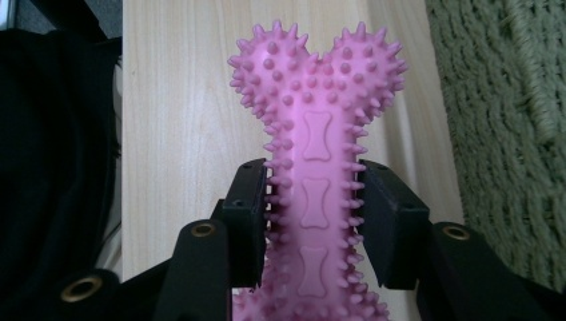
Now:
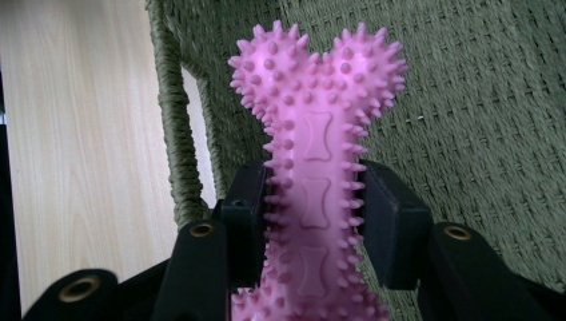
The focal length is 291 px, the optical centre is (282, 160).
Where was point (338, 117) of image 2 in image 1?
moved
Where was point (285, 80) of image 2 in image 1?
moved
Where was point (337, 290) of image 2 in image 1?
moved
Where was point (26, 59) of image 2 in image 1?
out of view
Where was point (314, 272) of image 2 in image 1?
moved
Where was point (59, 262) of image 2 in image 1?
[180, 196]
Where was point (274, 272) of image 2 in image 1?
moved
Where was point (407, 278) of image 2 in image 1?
on the gripper
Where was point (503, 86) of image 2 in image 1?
out of view
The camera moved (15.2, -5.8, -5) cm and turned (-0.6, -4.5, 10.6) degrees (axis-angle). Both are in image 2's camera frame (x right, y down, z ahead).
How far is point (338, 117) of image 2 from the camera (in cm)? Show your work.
In image 1: it moved, so can't triangulate
Estimated depth ≈ 7.4 cm
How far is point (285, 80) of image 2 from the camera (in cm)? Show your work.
In image 1: it moved, so can't triangulate
Estimated depth ≈ 7.5 cm
